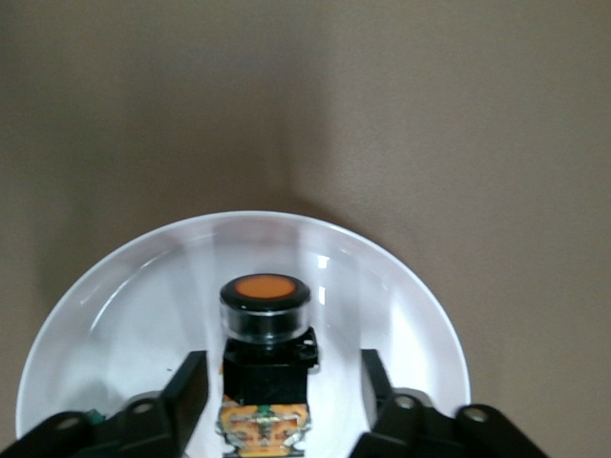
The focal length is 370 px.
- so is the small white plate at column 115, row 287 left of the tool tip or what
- Yes.
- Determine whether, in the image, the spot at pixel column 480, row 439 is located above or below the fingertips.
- In the image, the spot at pixel column 480, row 439 is below the fingertips.
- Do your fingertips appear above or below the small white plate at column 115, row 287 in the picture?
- The fingertips appear below the small white plate at column 115, row 287 in the picture.
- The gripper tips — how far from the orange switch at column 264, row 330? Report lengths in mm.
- The orange switch at column 264, row 330 is 45mm away.
